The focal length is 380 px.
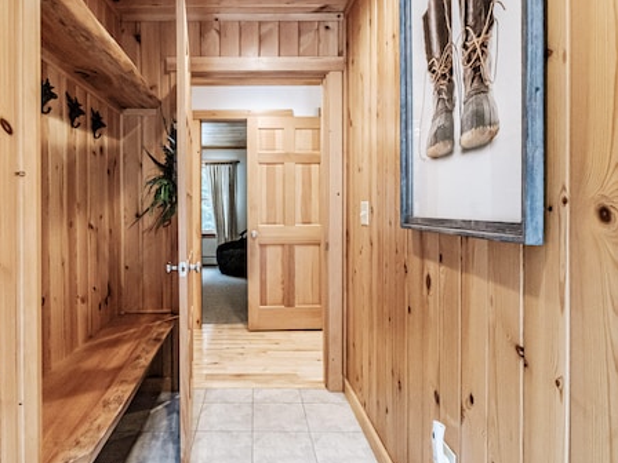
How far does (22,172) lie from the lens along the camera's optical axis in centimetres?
80

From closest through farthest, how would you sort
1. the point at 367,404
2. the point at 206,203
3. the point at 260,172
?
the point at 367,404, the point at 260,172, the point at 206,203

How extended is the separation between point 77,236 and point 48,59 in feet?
2.80

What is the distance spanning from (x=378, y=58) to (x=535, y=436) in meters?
1.61

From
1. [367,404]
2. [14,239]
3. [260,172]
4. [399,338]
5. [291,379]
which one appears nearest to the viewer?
[14,239]

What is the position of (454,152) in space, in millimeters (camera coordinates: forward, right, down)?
(1156, 417, -234)

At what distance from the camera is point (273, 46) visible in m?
2.46

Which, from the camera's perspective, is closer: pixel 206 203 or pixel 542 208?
pixel 542 208

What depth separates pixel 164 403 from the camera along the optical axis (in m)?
2.38

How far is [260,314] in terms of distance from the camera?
12.3 ft

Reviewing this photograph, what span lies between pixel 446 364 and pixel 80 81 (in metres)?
2.11

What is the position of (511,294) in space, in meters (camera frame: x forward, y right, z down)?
(0.97, 0.47, 0.15)

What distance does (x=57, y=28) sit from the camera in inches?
53.4

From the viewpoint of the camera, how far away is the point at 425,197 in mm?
1331

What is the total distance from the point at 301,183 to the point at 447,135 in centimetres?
263

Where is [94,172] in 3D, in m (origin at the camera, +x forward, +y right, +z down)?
(2.09, -1.23, -0.34)

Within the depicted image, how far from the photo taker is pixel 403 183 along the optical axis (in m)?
1.45

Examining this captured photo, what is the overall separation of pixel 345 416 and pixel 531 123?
1.96 meters

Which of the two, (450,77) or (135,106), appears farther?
(135,106)

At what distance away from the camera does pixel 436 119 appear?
1.24 m

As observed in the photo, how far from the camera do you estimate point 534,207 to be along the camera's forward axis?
33.5 inches

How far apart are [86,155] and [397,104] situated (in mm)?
1628
